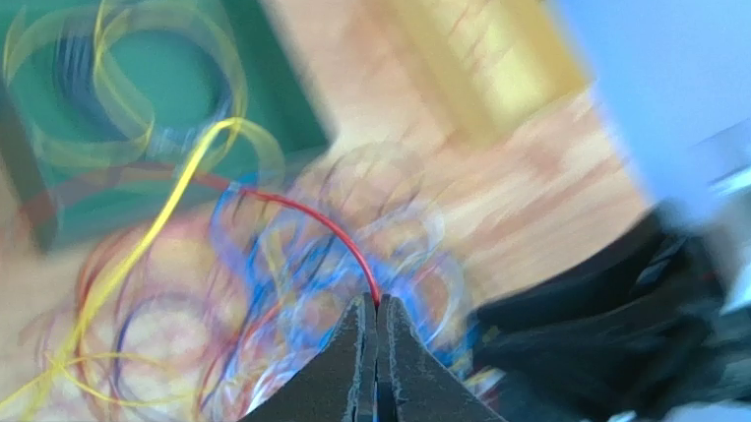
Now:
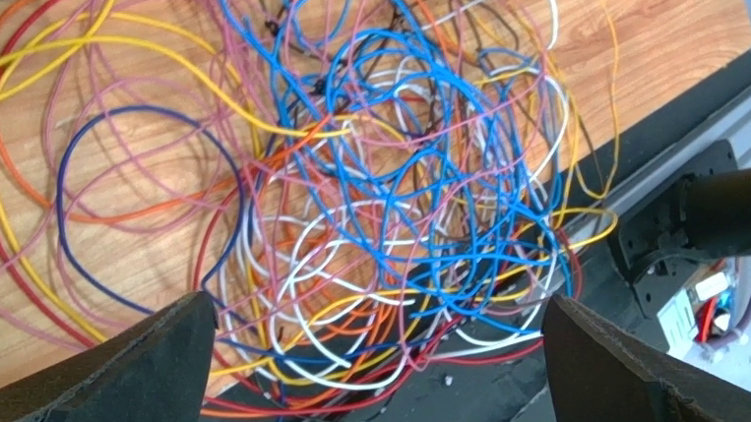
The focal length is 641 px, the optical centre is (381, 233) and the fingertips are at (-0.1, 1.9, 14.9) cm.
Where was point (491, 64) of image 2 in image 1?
[407, 255]
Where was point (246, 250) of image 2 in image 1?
[230, 384]
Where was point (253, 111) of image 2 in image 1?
[237, 300]
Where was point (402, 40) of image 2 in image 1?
[339, 246]
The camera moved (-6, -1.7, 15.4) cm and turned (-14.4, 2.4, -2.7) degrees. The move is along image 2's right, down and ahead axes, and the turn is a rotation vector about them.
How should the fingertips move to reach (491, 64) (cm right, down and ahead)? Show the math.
Match in image 1: (407, 255)
Lens distortion: small
With the camera's turn undone = (407, 255) rotated by (14.4, -2.4, 2.7) degrees = (383, 92)
Parallax in x = 383 - 491 = -108 px
Pixels from centre = 383 - 381 = 2 px
Depth = (focal length * move right - pixels from centre * move ahead) / parallax = (641 * (-6) - 2 * 15.4) / (-108) = (-3846 - 30.8) / (-108) = -3876.8 / (-108) = 35.9 cm
Right of the camera = (x - centre x) * depth / focal length = (491 - 381) * 35.9 / 641 = 6.2 cm
Down from the camera = (y - centre y) * depth / focal length = (64 - 233) * 35.9 / 641 = -9.5 cm
Offset = (right, down, depth) - fingertips = (6.2, -9.5, 35.9) - (-0.1, 1.9, 14.9) = (6.3, -11.4, 21.0) cm
Is that point where the fingertips would close? no
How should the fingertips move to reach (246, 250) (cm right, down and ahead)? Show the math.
Match in image 1: (230, 384)
Lens distortion: small
With the camera's turn undone = (230, 384) rotated by (14.4, -2.4, 2.7) degrees = (202, 213)
Parallax in x = 202 - 246 = -44 px
Pixels from centre = 202 - 381 = -179 px
Depth = (focal length * move right - pixels from centre * move ahead) / parallax = (641 * (-6) - (-179) * 15.4) / (-44) = (-3846 - (-2756.6)) / (-44) = -1089.4 / (-44) = 24.8 cm
Right of the camera = (x - centre x) * depth / focal length = (246 - 381) * 24.8 / 641 = -5.2 cm
Down from the camera = (y - centre y) * depth / focal length = (250 - 233) * 24.8 / 641 = 0.7 cm
Offset = (right, down, depth) - fingertips = (-5.2, 0.7, 24.8) - (-0.1, 1.9, 14.9) = (-5.1, -1.2, 9.9) cm
Is that point where the fingertips would close? no
